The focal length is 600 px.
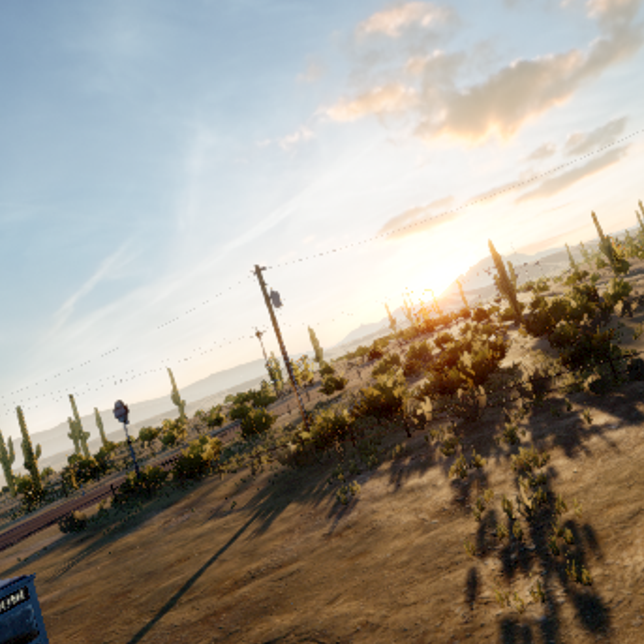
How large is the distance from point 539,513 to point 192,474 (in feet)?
75.8

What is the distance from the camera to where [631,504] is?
9.67 metres

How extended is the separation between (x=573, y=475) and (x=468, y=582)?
12.7ft

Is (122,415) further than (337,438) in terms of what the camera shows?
Yes

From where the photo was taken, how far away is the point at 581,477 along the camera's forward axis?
11739 mm

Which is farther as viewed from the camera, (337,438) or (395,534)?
(337,438)

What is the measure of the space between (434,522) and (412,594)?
9.55 feet

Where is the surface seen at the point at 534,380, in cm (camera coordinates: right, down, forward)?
(711, 193, 1931)

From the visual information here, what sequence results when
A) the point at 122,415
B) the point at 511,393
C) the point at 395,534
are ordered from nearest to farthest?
the point at 395,534 < the point at 511,393 < the point at 122,415

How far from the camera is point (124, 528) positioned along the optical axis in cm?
2585

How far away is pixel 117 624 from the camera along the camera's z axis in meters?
14.7

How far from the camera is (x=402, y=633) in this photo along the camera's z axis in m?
8.88

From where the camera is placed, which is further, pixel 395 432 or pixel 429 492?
pixel 395 432

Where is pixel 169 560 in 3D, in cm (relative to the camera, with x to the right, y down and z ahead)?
(-386, 635, 1825)

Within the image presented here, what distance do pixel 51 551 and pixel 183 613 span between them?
15.3m

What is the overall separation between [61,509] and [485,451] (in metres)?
31.6

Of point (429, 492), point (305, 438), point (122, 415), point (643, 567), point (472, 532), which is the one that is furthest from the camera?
point (122, 415)

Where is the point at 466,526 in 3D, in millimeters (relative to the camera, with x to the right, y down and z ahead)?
(2876, 3886, 11776)

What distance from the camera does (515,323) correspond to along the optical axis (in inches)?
2132

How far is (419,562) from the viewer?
436 inches

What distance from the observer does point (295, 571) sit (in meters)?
13.4

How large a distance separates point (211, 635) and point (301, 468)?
12.0 meters

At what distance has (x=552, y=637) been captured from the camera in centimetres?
720
